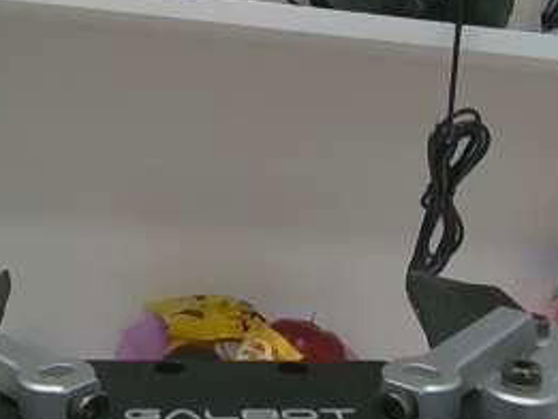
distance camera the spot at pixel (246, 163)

Approximately 32.9 in

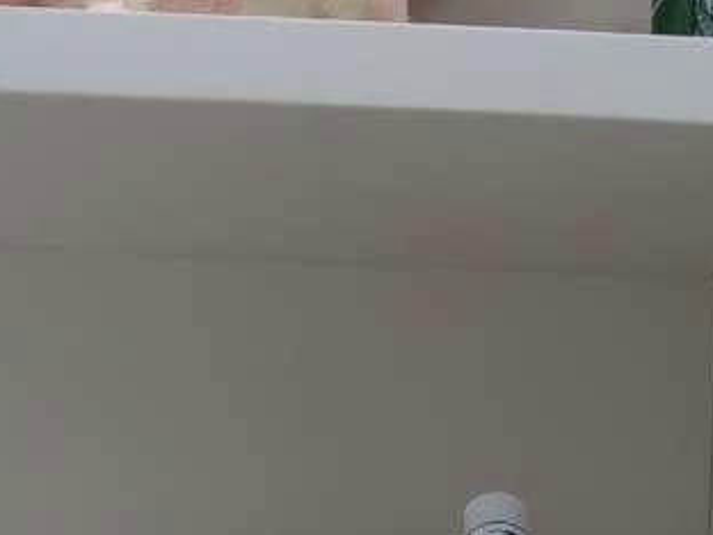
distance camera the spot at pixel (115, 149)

Approximately 9.3 in

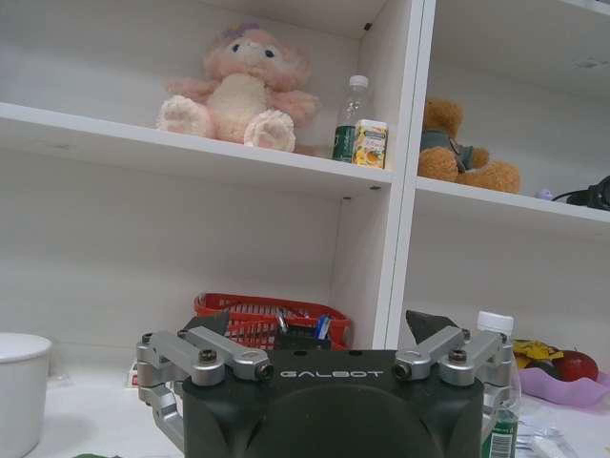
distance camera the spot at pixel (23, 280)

Approximately 25.5 in

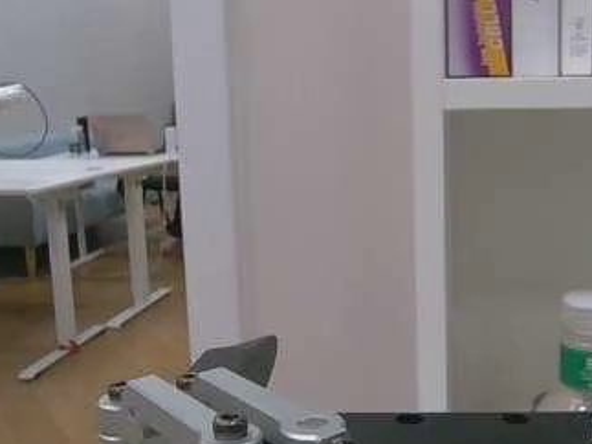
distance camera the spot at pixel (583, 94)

Approximately 15.4 in

